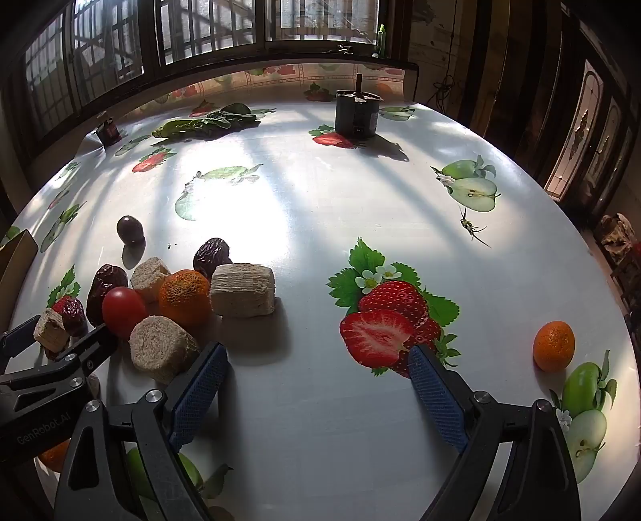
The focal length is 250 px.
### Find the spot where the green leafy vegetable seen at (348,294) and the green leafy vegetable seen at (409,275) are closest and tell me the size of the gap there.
2.5 centimetres

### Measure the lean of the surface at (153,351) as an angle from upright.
89°

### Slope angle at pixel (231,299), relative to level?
66°

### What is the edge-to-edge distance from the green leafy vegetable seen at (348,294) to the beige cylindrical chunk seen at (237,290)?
3.2 centimetres

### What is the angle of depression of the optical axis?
49°

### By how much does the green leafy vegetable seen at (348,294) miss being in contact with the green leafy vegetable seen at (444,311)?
3.7 centimetres

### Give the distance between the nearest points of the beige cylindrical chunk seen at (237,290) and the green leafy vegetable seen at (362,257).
5.2 centimetres

